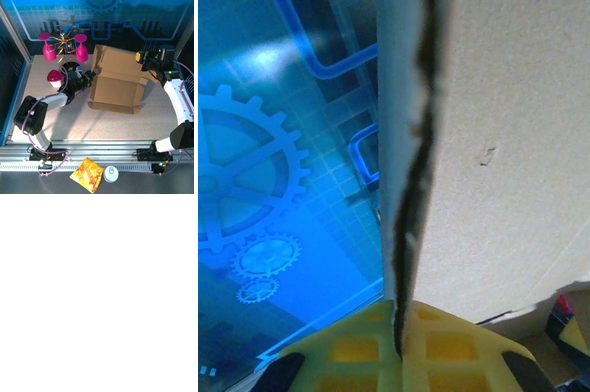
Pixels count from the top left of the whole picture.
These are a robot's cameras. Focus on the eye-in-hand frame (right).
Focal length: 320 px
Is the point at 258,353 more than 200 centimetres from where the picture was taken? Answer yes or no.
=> no
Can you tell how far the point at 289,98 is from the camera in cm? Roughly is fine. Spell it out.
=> forty-one centimetres
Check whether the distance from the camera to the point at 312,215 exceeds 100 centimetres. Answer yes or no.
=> no
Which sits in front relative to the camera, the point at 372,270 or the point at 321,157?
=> the point at 321,157
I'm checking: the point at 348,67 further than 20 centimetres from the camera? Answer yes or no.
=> yes
